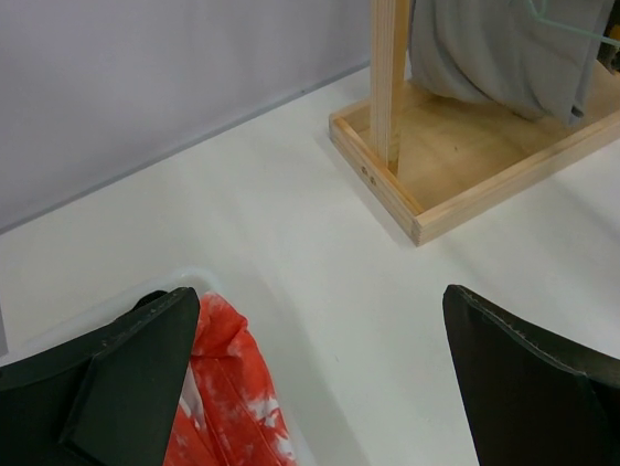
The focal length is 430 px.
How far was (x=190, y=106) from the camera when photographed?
0.69 meters

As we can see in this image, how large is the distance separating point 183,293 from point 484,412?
0.10 metres

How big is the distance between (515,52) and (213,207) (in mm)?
451

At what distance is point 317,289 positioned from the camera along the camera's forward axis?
543 mm

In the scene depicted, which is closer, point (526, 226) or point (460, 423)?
point (460, 423)

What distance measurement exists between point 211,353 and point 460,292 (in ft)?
0.97

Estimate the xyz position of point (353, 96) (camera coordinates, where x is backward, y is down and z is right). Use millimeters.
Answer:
(-740, -233, 75)

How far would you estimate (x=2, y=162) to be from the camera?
603 mm

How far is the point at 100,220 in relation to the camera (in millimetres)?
644

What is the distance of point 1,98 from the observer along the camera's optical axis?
21.57 inches

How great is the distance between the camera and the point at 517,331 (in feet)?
0.32

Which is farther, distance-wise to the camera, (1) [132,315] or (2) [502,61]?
(2) [502,61]

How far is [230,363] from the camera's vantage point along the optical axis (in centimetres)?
37.1

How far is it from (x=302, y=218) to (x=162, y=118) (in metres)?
0.28

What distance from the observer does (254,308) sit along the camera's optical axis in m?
0.54

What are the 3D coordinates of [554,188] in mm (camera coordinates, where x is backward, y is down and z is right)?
(-591, -62, 339)

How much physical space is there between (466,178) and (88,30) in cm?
53.4

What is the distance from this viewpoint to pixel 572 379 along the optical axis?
72 mm

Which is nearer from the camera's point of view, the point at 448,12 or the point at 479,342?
the point at 479,342

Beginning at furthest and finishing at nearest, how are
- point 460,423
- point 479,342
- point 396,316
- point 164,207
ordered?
point 164,207 > point 396,316 > point 460,423 > point 479,342

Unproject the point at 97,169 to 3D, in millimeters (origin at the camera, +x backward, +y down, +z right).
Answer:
(-684, -100, -336)

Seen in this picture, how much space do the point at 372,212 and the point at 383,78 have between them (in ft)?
0.61

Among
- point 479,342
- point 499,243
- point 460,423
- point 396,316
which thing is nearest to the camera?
point 479,342
